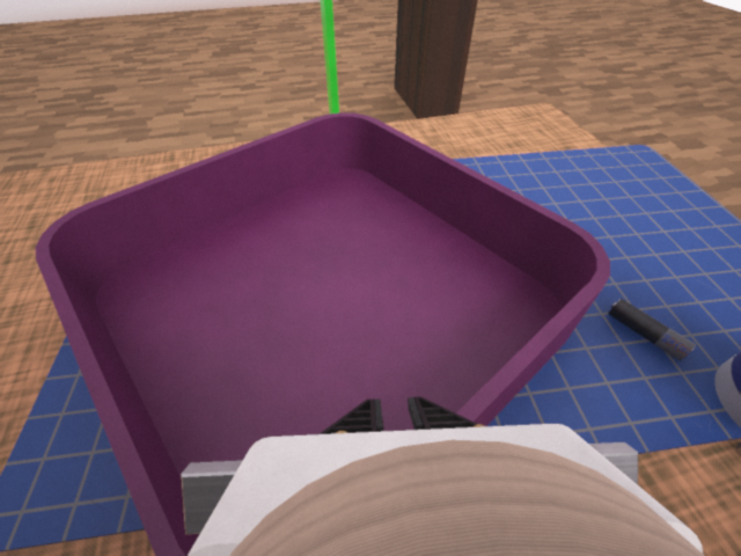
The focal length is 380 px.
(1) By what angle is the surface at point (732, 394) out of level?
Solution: roughly 90 degrees
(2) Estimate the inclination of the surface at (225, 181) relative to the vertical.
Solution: roughly 0 degrees
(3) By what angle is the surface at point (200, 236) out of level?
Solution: roughly 2 degrees
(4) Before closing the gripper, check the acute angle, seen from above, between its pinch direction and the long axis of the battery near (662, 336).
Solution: roughly 53 degrees
